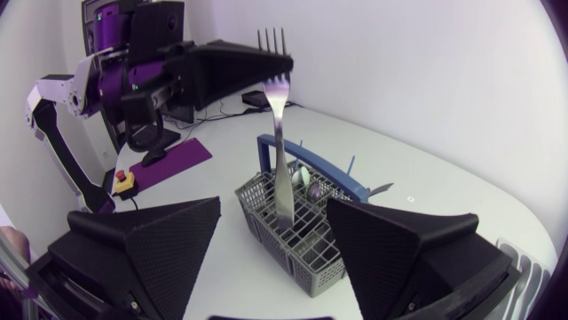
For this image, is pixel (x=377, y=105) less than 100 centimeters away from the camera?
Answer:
yes
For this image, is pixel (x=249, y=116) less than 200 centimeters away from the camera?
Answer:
yes
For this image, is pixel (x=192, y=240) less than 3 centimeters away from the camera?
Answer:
no
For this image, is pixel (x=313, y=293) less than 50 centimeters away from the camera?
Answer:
yes
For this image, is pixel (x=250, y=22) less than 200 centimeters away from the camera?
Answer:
yes
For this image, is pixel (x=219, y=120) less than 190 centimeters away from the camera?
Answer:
yes
